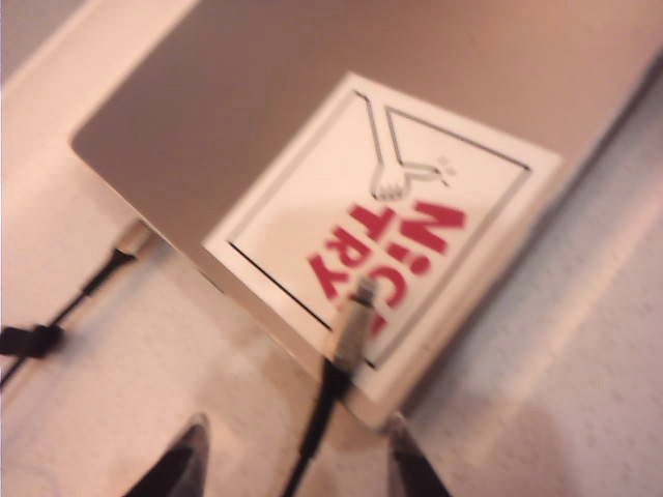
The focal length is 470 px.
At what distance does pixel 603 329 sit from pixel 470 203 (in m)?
0.052

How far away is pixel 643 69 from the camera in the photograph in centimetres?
14.3

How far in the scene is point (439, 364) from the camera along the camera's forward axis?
147mm

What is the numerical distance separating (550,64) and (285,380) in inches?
5.50

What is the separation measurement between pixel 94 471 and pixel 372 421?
0.120 metres

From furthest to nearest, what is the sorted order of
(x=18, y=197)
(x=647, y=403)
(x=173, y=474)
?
1. (x=18, y=197)
2. (x=647, y=403)
3. (x=173, y=474)

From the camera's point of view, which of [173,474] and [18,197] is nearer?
[173,474]

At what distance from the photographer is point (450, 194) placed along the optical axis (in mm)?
149

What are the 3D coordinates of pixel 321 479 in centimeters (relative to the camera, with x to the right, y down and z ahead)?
(-0.6, 7.1, 14.6)

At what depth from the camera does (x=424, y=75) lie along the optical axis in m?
0.175

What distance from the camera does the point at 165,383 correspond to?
184 millimetres

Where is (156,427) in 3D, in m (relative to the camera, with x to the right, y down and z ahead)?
(-0.069, 0.066, 0.177)

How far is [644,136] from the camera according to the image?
0.512 ft

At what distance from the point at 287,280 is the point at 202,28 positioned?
167 millimetres

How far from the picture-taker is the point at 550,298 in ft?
0.474

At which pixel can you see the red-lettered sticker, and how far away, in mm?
(388, 233), 151 mm

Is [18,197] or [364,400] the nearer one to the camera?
[364,400]

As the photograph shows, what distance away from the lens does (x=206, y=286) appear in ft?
0.653
